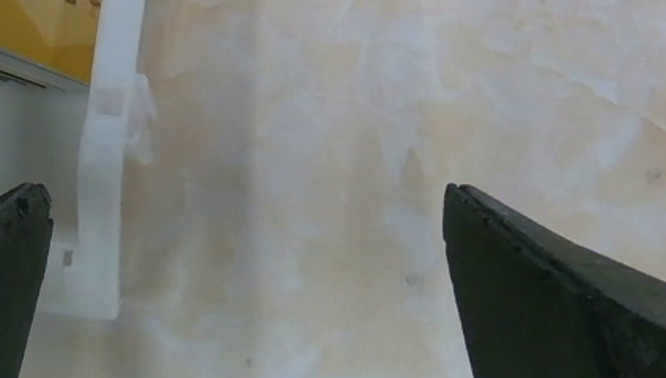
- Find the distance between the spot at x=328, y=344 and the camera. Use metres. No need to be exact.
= 0.24
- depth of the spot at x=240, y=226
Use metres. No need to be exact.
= 0.24
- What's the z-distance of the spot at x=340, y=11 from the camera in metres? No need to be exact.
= 0.25
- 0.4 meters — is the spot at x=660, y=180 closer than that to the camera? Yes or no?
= yes
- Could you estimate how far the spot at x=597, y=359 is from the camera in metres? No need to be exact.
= 0.09
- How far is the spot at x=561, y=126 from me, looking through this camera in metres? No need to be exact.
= 0.27
